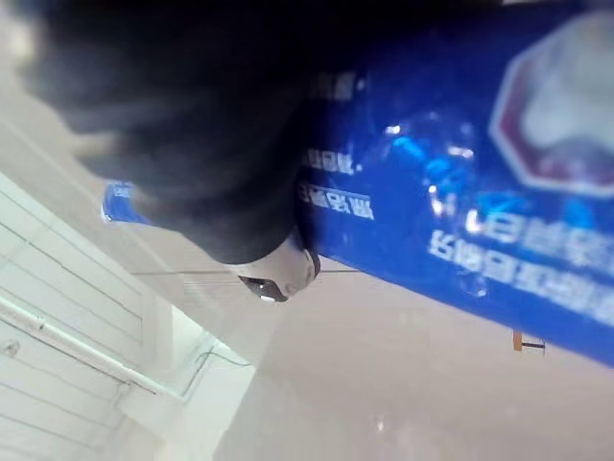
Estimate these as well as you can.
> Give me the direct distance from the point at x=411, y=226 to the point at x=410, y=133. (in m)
0.021 m.
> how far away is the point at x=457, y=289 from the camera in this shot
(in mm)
67 mm.
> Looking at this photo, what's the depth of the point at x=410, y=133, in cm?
6.0 cm.
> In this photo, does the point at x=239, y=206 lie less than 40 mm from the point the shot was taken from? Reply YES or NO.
NO.
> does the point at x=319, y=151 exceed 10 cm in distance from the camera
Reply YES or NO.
NO.
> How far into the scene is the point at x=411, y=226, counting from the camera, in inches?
2.7 in.
